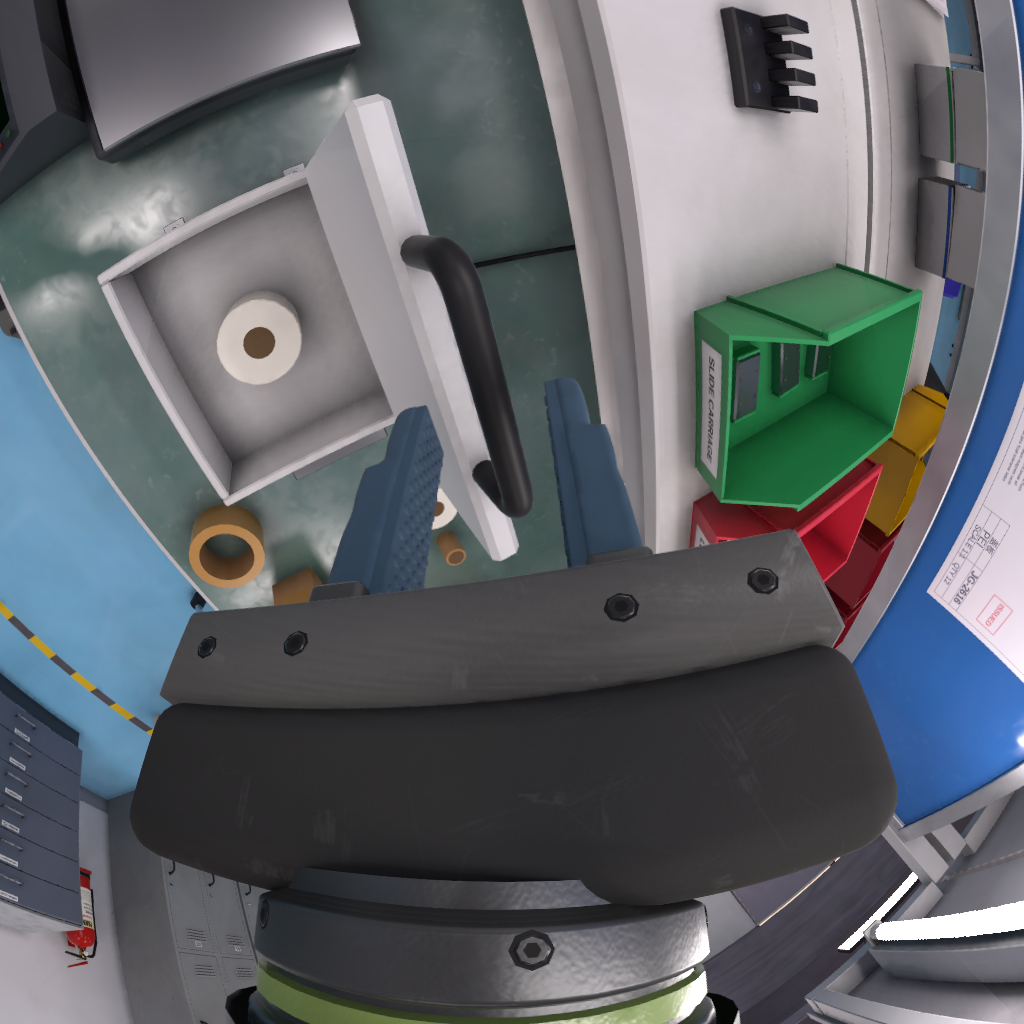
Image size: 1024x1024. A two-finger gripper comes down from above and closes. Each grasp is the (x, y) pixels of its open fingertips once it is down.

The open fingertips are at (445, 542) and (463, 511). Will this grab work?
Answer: No

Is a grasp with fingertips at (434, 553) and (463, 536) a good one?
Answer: Yes

